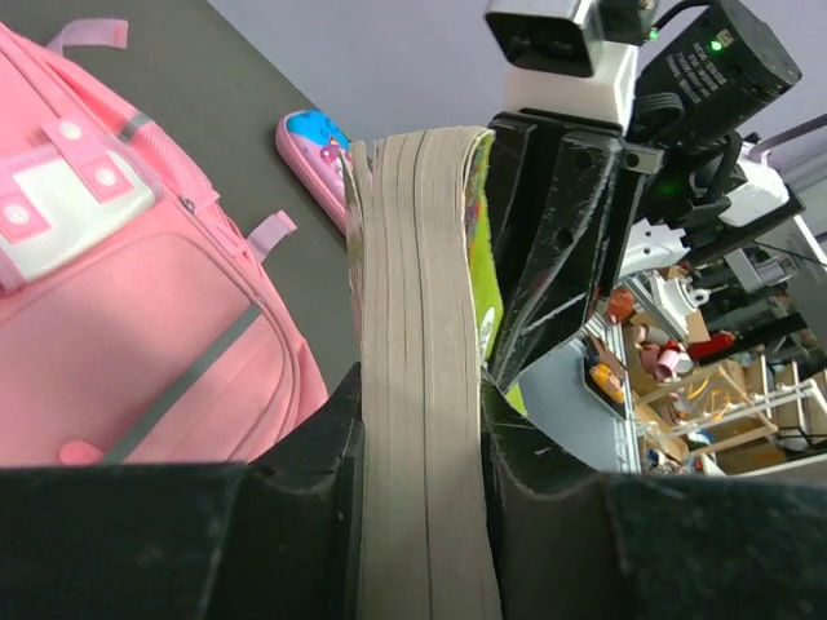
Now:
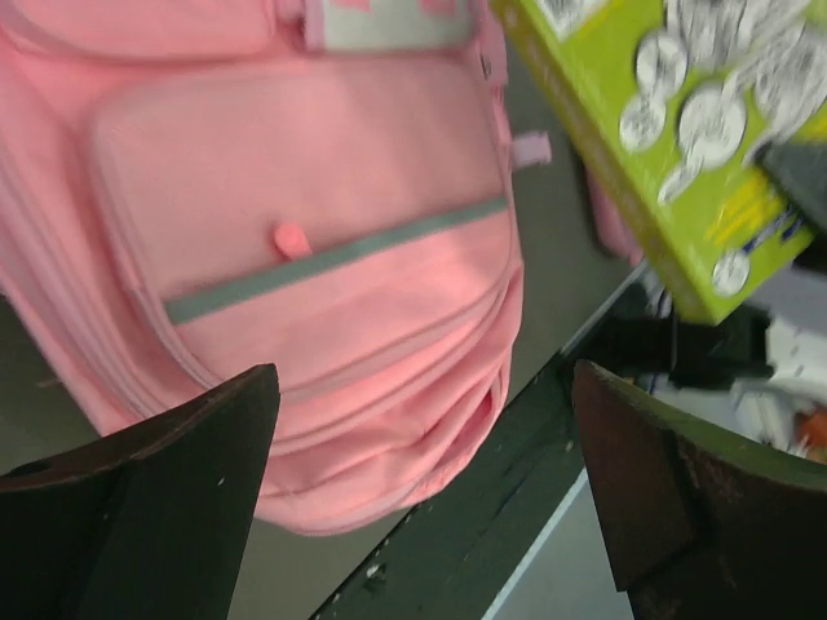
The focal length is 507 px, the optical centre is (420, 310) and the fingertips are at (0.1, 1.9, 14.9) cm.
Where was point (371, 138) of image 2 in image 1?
[110, 329]
